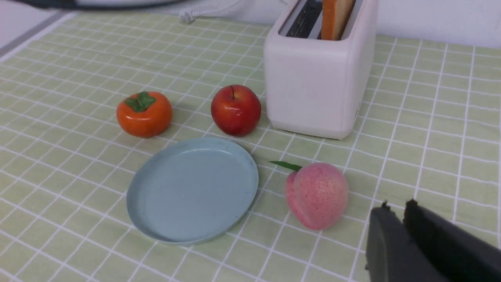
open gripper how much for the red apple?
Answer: 8.1 centimetres
